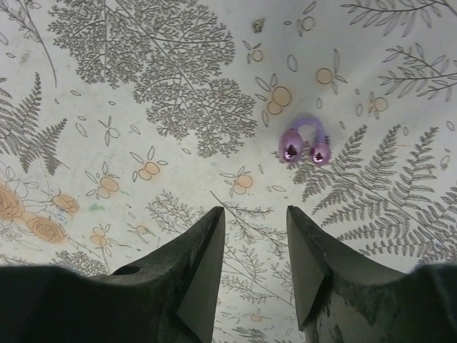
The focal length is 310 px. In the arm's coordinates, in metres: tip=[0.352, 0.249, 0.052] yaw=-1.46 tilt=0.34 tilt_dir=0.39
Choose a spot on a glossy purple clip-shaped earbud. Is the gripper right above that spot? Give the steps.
Glossy purple clip-shaped earbud: at (290, 142)
Where the gripper would land: (263, 164)
Gap right in the image ≈ 0.016 m
Gap up in the image ≈ 0.019 m
Image right, in the arm's axes = (cos(yaw), sin(yaw)) = (cos(-1.46), sin(-1.46)) = (0.111, -0.994)
Image up, in the arm's axes = (-sin(yaw), cos(yaw)) = (0.994, 0.111)
Move = gap right × image right + gap up × image up = 0.016 × (0.111, -0.994) + 0.019 × (0.994, 0.111) = (0.021, -0.014) m
Goal = tip + move = (0.352, 0.249) + (0.021, -0.014) = (0.373, 0.235) m
Distance to move = √(0.021² + (-0.014)²) = 0.025 m
Lined up (within 0.02 m)? 0.025 ≥ 0.02, so no
